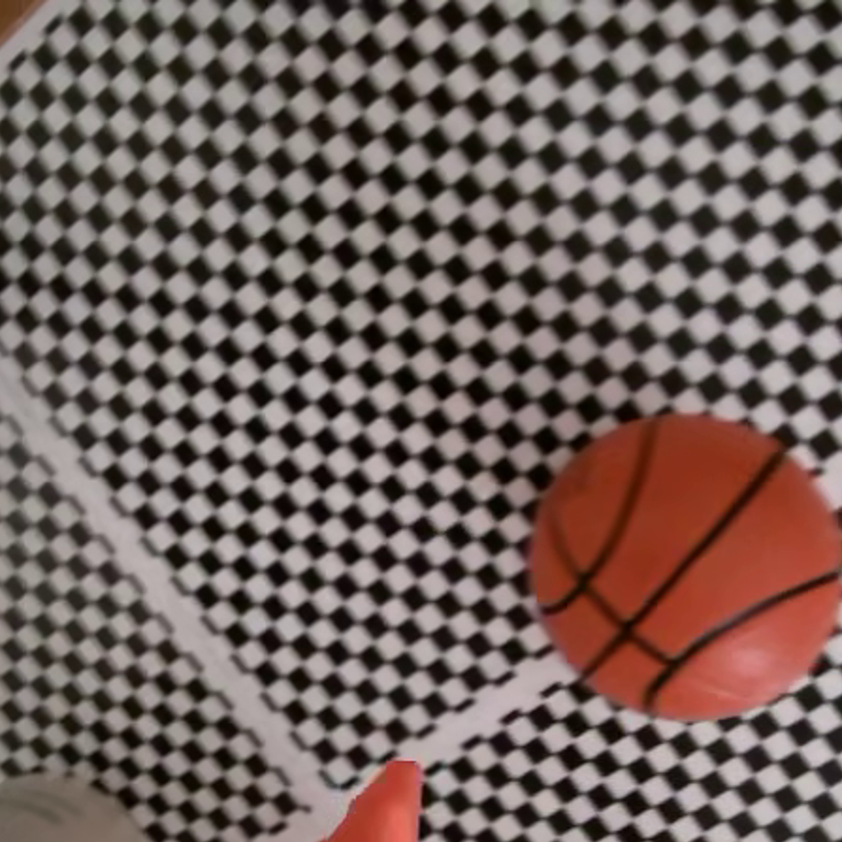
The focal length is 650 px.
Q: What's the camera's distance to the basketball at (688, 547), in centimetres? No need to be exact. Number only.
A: 12
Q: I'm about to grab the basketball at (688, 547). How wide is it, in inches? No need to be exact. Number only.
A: 2
